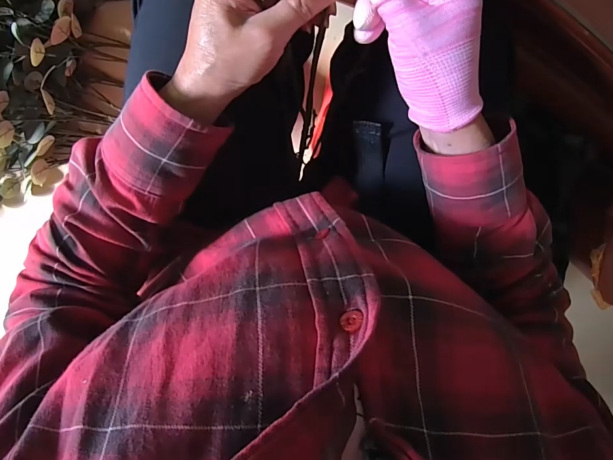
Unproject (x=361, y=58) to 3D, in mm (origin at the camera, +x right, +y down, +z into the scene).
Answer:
(46, -138, 301)

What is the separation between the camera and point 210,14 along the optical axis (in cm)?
20.4

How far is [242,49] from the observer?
20.9 cm

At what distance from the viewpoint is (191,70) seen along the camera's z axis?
0.222 m

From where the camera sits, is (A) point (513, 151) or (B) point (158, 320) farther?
(A) point (513, 151)

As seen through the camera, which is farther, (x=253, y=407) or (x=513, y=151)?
(x=513, y=151)

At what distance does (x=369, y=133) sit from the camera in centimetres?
31.0

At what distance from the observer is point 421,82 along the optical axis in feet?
0.723

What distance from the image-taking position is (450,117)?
0.232 metres

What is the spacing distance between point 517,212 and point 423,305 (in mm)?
133

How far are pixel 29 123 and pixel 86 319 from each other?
0.576 metres

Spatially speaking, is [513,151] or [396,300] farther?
[513,151]

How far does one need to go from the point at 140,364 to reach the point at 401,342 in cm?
12.5

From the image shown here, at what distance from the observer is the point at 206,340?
171 mm

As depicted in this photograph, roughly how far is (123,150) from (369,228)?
0.562ft

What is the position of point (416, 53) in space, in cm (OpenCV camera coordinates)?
(6.3, -10.0, 20.7)

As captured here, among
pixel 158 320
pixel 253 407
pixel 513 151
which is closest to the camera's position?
pixel 253 407

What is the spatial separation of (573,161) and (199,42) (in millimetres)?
694

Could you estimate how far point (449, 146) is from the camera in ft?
0.823

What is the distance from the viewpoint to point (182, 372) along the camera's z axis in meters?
0.157

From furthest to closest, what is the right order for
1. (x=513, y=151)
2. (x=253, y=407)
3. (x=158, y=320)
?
(x=513, y=151), (x=158, y=320), (x=253, y=407)

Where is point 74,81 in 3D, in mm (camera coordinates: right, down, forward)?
(-427, -281, 620)

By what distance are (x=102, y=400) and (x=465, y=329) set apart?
0.178m
